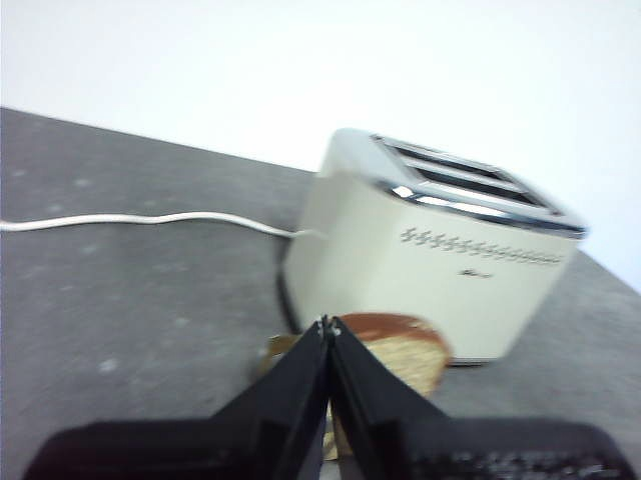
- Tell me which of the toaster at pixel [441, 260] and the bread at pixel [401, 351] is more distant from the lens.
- the toaster
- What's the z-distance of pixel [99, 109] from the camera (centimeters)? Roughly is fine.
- about 68 cm
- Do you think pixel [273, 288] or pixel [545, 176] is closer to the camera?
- pixel [273, 288]
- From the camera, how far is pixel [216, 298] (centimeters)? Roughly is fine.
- about 44 cm
